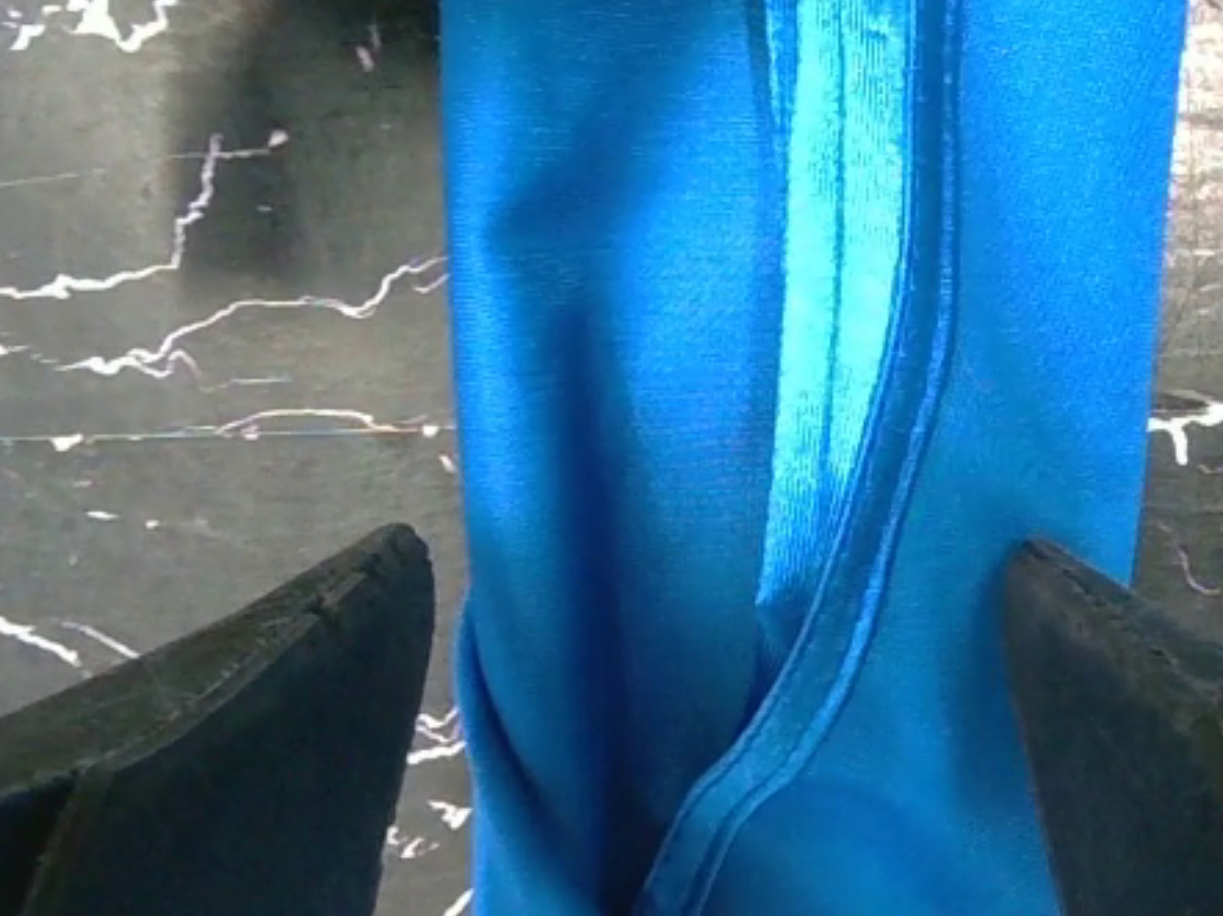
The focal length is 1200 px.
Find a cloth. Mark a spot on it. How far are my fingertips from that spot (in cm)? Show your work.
Where the fingertips would meet: at (711, 555), depth ≈ 14.9 cm
Cloth: at (814, 84), depth ≈ 14.6 cm
Forward = object depth - fingertip depth = 14.6 - 14.9 = -0.3 cm
Right of the fingertips ≈ 1.3 cm
Down from the fingertips ≈ -5.8 cm
Distance = sqrt(forward^2 + right^2 + down^2) = sqrt((-0.3)^2 + 1.3^2 + (-5.8)^2) = 6.0 cm
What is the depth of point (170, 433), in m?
0.183
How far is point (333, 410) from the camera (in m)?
0.180
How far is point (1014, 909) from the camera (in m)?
0.158
